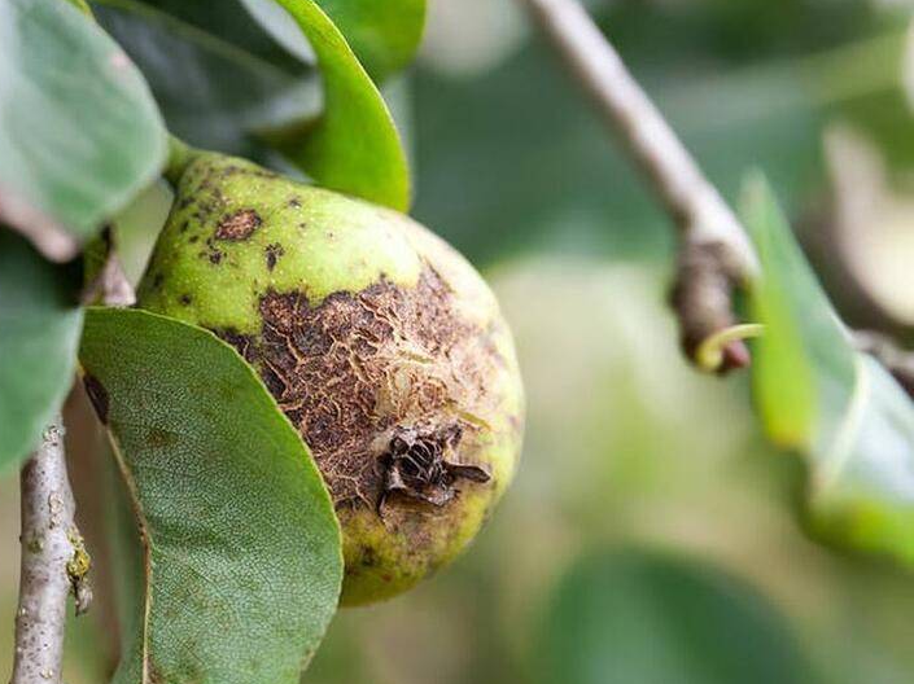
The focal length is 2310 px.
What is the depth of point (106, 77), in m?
0.234
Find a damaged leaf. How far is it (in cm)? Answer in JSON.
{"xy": [204, 547], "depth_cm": 26.2}
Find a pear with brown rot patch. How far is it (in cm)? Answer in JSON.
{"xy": [354, 356], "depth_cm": 26.6}
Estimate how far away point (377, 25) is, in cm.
31.0
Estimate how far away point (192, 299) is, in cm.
27.3
